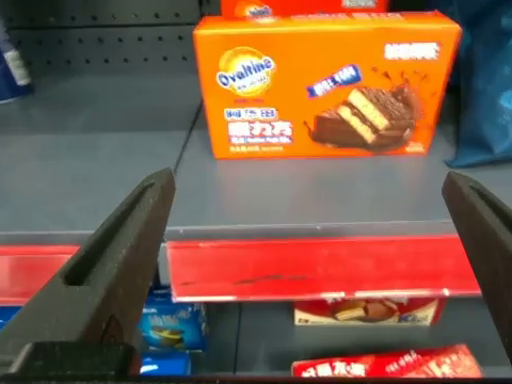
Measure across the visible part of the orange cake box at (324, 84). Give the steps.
True size ≈ 17.7 cm
Edges: (202, 88), (446, 82)
Apparent size = √((446 − 202)² + (88 − 82)²) = 244 px
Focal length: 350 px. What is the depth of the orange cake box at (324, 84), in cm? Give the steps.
Distance from the camera = focal length × true size / apparent size = 350 × 17.7 / 244 = 25.4 cm
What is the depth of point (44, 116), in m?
0.355
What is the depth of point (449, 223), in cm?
22.5
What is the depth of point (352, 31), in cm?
23.2
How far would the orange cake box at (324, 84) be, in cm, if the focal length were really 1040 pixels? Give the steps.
Distance from the camera = focal length × true size / apparent size = 1040 × 17.7 / 244 = 75.4 cm
